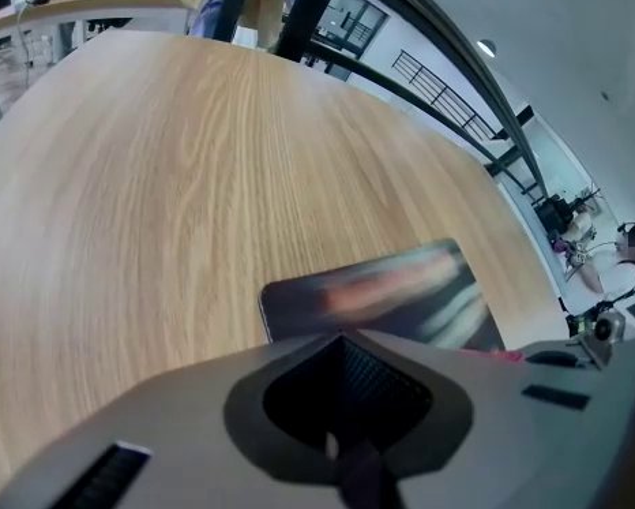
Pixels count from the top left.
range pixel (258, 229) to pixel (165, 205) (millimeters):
56
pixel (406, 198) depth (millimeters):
214
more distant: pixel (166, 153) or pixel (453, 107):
pixel (453, 107)
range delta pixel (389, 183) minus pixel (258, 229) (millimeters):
90
